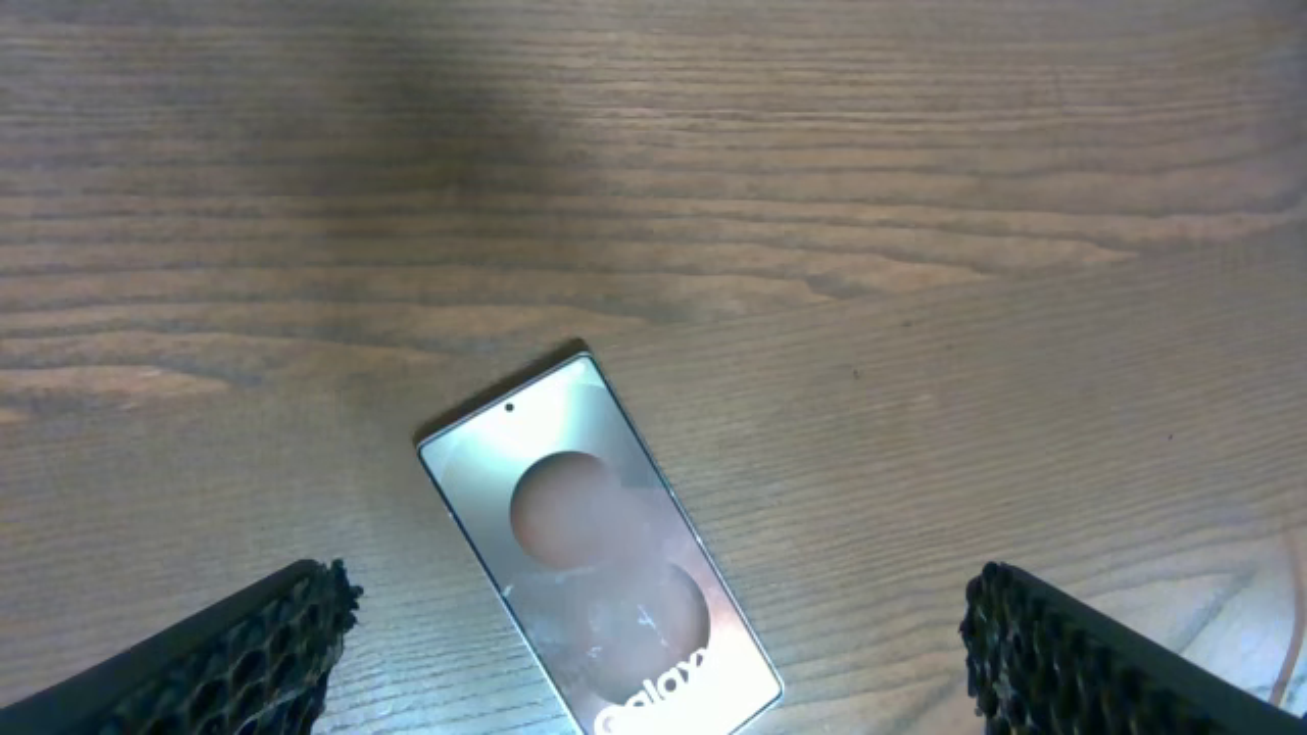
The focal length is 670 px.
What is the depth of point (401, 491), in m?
0.248
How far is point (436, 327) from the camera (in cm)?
25.9
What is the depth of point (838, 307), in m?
0.310
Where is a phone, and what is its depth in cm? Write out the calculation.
Location: (560, 499)
Edges: (515, 621), (688, 521)
Apparent size = sqrt((688 - 515)^2 + (621 - 521)^2) = 200 px
Actual size: about 7.7 cm
Depth = focal length * actual size / apparent size = 670 * 7.7 / 200 = 25.8 cm
